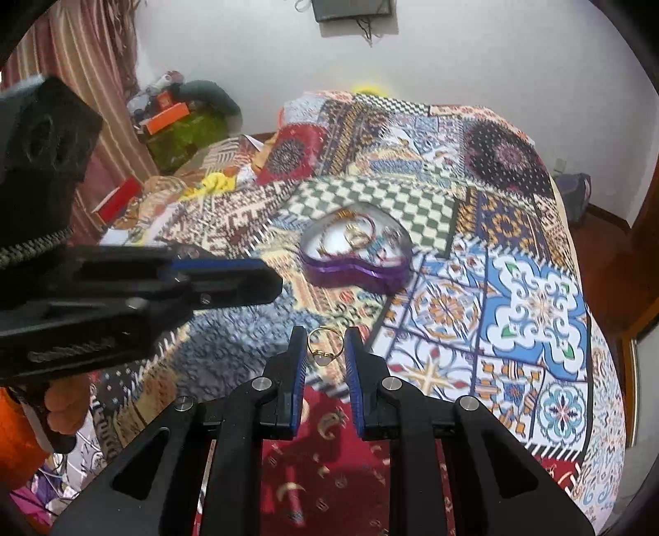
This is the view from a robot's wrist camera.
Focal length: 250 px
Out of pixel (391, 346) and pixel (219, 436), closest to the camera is pixel (219, 436).
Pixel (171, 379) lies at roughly 162 mm from the camera.
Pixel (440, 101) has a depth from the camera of 1022 mm.
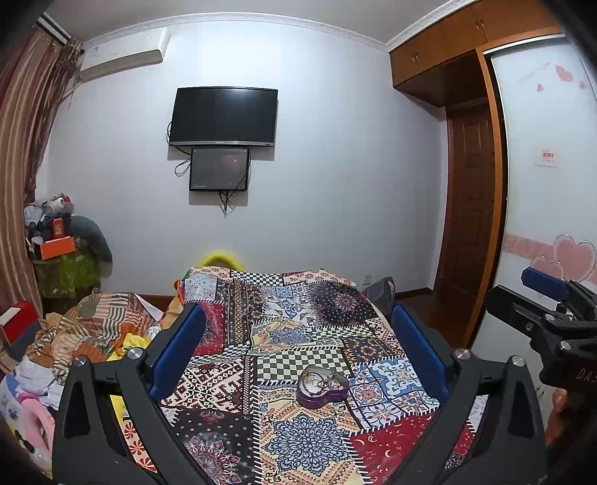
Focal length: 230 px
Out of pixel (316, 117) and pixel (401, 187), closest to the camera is pixel (316, 117).
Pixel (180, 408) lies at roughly 287 mm from the camera.
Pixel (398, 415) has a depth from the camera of 283 mm.
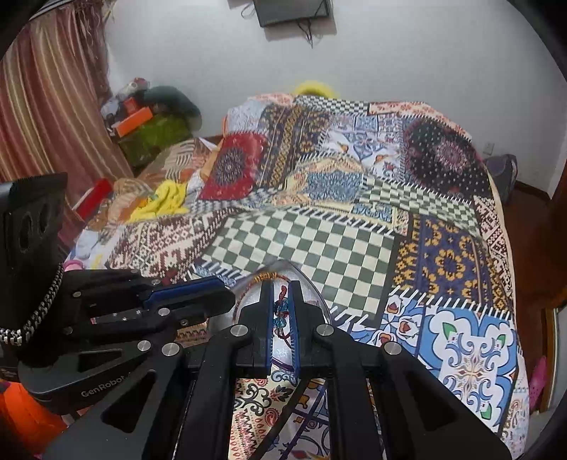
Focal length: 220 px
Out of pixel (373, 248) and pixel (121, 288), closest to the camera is pixel (121, 288).
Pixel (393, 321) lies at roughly 165 mm from the camera.
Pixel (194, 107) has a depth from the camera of 1391 mm.
